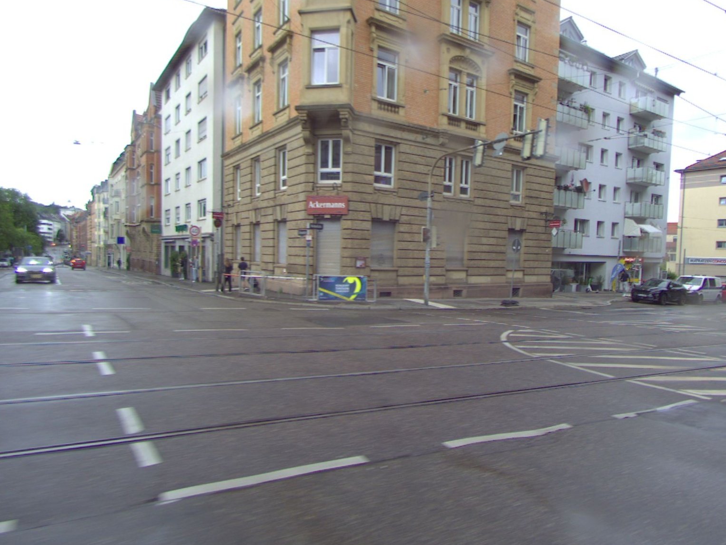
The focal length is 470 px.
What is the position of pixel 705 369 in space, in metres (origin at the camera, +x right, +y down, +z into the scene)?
(5.41, 1.47, 7.42)

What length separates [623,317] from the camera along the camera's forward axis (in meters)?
15.8

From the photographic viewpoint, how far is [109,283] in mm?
22866

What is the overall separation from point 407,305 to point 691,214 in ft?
209

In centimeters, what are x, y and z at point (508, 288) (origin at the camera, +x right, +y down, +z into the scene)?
(805, 83, 2604)

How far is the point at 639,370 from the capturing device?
718cm

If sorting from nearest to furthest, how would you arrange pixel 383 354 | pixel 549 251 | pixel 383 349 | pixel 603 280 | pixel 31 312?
pixel 383 354
pixel 383 349
pixel 31 312
pixel 549 251
pixel 603 280

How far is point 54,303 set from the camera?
1253 centimetres

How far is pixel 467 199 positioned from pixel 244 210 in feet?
39.5

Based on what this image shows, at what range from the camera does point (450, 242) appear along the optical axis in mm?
23611

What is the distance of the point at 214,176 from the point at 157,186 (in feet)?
67.0

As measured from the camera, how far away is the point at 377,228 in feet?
69.2

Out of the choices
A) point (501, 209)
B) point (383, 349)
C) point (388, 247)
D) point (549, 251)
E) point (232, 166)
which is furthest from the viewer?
point (549, 251)

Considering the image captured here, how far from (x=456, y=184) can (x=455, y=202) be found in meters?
0.90

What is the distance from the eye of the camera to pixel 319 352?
753 centimetres

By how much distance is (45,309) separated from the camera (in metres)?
11.1

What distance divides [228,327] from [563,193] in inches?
1126

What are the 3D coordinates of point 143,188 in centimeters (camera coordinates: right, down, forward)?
(-2288, -841, 4888)

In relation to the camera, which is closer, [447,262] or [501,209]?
[447,262]

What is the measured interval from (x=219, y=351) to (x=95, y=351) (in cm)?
171

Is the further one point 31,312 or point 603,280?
point 603,280

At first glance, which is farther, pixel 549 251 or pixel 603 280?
pixel 603 280

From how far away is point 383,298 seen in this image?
18.5 m
